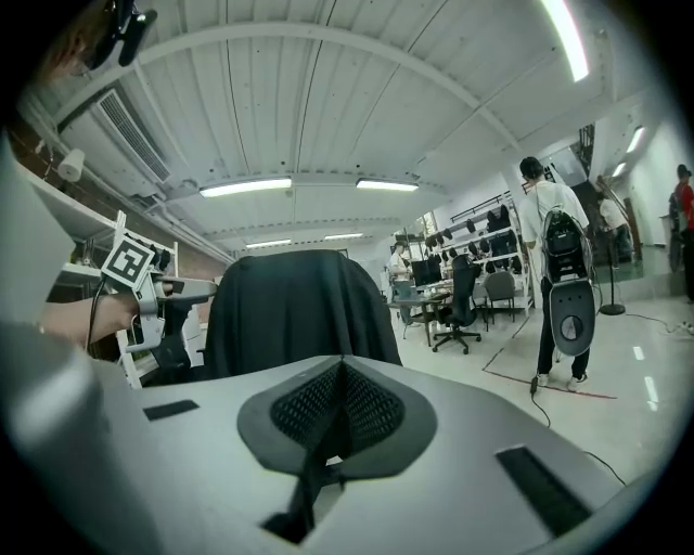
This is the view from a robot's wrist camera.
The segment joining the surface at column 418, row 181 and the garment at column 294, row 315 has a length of 3.81 m.
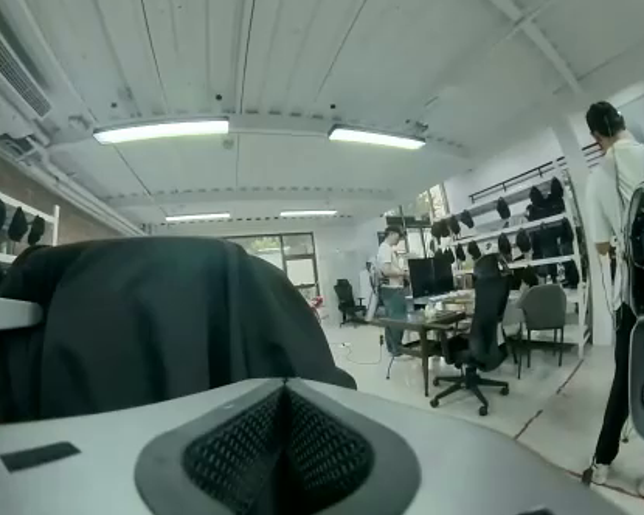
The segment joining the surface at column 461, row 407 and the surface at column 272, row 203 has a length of 4.17 m.
